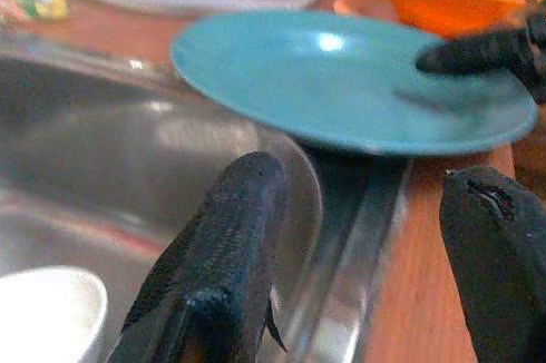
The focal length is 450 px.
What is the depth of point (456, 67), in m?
0.301
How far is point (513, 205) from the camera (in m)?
0.078
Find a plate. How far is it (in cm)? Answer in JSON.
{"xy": [331, 79], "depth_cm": 33.7}
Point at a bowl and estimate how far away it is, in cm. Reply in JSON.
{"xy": [25, 319], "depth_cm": 31.3}
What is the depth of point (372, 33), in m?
0.390
